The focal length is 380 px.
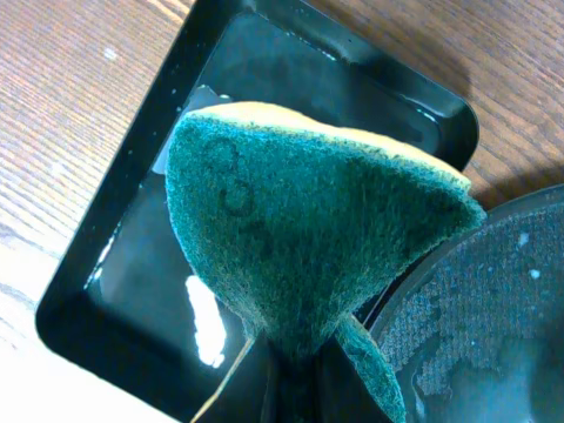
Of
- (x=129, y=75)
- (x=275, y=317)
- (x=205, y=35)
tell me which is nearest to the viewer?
(x=275, y=317)

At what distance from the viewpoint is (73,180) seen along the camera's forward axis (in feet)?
0.923

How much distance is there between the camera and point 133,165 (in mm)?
256

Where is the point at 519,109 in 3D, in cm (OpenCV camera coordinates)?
(16.6, -7.1, 25.8)

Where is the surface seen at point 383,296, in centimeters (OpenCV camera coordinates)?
(7.3, 6.1, 27.3)

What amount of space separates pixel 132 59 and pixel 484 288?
0.980 ft

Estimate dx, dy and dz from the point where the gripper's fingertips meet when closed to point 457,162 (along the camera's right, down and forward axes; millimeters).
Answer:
(108, -64, 140)

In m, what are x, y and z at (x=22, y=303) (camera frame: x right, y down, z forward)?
(-0.197, 0.070, 0.294)

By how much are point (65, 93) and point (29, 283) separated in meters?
0.144

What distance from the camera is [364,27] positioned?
25.8 cm

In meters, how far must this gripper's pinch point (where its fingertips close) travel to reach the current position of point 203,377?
0.226

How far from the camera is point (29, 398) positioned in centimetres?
30.3

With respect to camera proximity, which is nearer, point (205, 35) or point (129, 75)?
point (205, 35)

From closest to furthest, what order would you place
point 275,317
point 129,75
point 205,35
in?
1. point 275,317
2. point 205,35
3. point 129,75

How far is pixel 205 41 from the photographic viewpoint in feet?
0.832

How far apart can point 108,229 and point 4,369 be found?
0.147 m

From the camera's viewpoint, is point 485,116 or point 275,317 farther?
point 485,116

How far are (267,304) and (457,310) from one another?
0.238m

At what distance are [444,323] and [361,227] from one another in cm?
23.7

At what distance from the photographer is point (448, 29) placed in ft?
0.836

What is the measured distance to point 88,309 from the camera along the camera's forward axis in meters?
0.286

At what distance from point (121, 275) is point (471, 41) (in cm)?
29.9

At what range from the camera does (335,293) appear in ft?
0.255

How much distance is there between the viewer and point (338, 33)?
237 millimetres

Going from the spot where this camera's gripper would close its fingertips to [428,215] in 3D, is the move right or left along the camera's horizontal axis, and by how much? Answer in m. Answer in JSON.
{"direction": "right", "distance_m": 0.027}

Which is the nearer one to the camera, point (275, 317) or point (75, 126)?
point (275, 317)

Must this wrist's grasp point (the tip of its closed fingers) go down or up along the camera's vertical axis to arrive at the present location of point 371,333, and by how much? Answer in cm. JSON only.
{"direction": "down", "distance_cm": 5.2}
